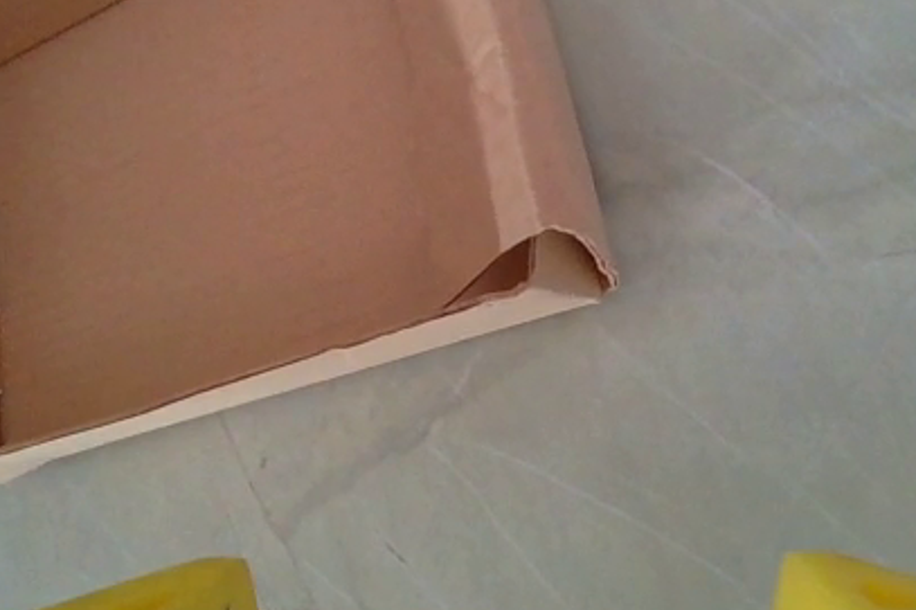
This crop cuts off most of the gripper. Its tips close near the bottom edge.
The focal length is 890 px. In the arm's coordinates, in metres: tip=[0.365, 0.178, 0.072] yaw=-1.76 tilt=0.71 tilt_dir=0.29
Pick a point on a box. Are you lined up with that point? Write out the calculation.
Box: at (196, 176)
Spot straight below the gripper: (641, 530)
Gap right in the image ≈ -0.095 m
Gap up in the image ≈ 0.071 m
Image right, in the arm's axes = (cos(yaw), sin(yaw)) = (cos(-1.76), sin(-1.76)) = (-0.188, -0.982)
Image up, in the arm's axes = (-sin(yaw), cos(yaw)) = (0.982, -0.188)
Move = gap right * image right + gap up * image up = -0.095 * (-0.188, -0.982) + 0.071 * (0.982, -0.188) = (0.088, 0.080) m
New position = tip + move = (0.365, 0.178) + (0.088, 0.080) = (0.453, 0.258) m
Distance to move = sqrt(0.088^2 + 0.080^2) = 0.119 m
Lined up (within 0.02 m)? 0.119 >= 0.02, so no
